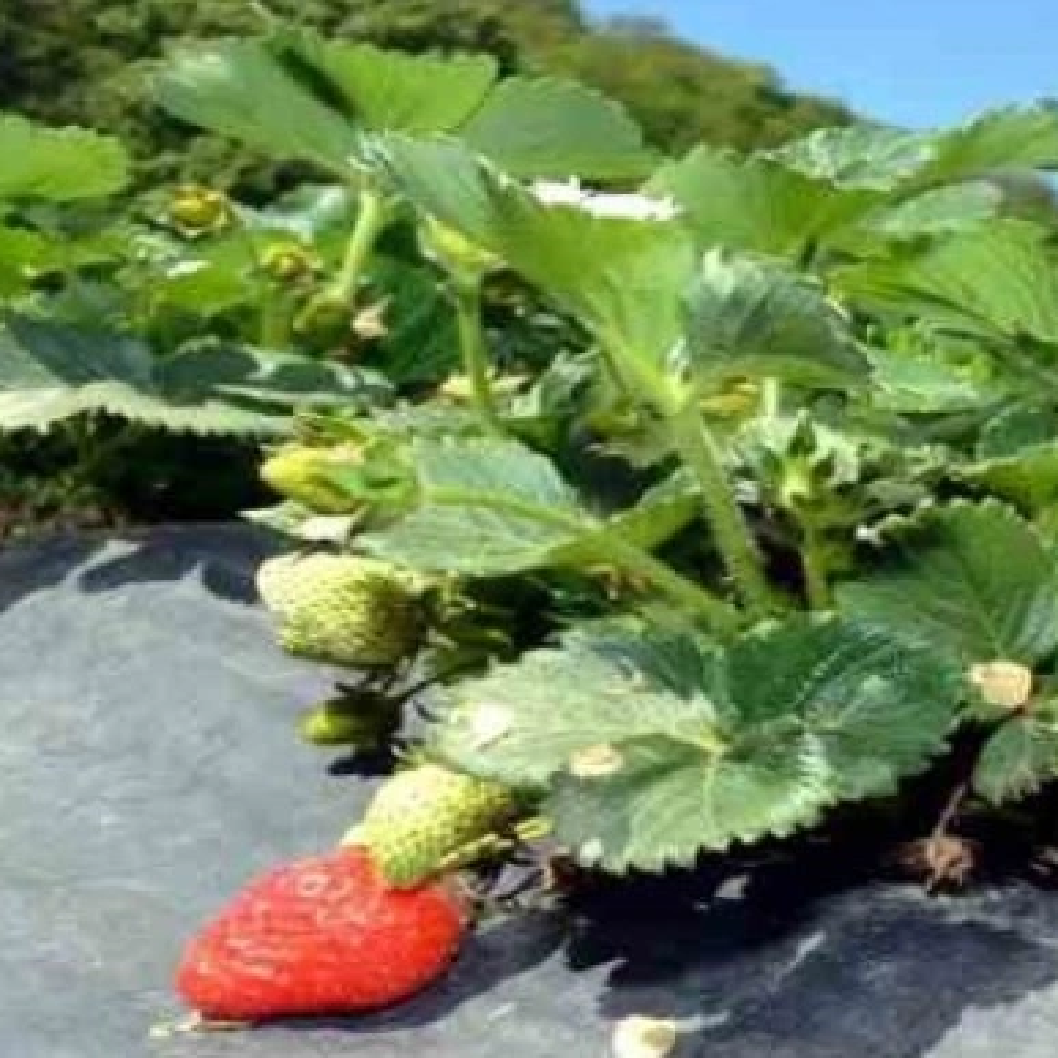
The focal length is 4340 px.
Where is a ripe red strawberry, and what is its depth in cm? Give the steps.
Location: (321, 941)
Edges: (176, 971), (466, 914)
Apparent size = sqrt((466 - 176)**2 + (971 - 914)**2) = 296 px
True size ~ 4.5 cm
Depth = focal length * true size / apparent size = 4340 * 4.5 / 296 = 66.0 cm
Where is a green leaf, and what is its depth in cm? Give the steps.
Location: (706, 736)
Edges: (444, 758), (952, 714)
Apparent size = sqrt((952 - 444)**2 + (758 - 714)**2) = 510 px
True size ~ 7.4 cm
Depth = focal length * true size / apparent size = 4340 * 7.4 / 510 = 63.0 cm
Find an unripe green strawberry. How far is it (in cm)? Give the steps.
Location: (343, 608)
Edges: (258, 583), (422, 635)
Apparent size = sqrt((422 - 258)**2 + (635 - 583)**2) = 172 px
True size ~ 2.8 cm
Depth = focal length * true size / apparent size = 4340 * 2.8 / 172 = 70.7 cm
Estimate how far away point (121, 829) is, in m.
0.77
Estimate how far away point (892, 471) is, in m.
0.67
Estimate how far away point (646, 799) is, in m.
0.62
